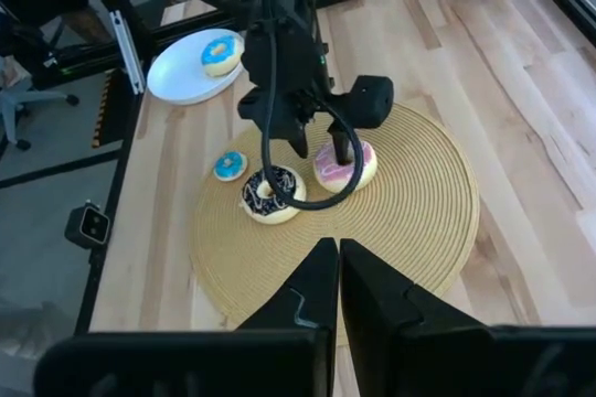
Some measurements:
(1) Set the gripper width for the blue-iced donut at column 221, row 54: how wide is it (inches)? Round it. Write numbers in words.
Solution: three inches
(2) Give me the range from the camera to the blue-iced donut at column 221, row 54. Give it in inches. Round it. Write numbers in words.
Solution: twenty-five inches
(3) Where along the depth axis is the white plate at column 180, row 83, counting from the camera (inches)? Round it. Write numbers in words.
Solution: twenty-six inches
